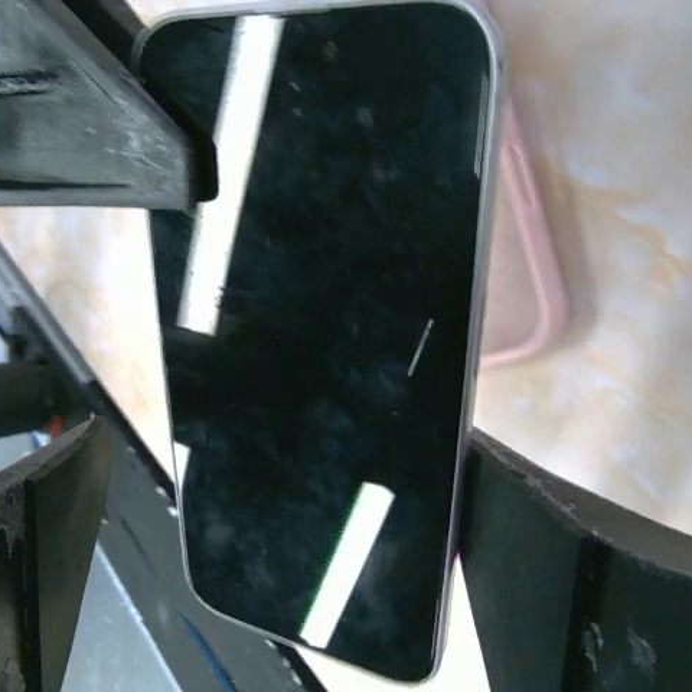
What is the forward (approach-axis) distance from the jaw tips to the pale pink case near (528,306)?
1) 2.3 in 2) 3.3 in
1
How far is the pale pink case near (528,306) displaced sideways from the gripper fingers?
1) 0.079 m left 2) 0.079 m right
2
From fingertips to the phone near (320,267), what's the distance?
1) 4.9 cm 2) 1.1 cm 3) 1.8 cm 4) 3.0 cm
1
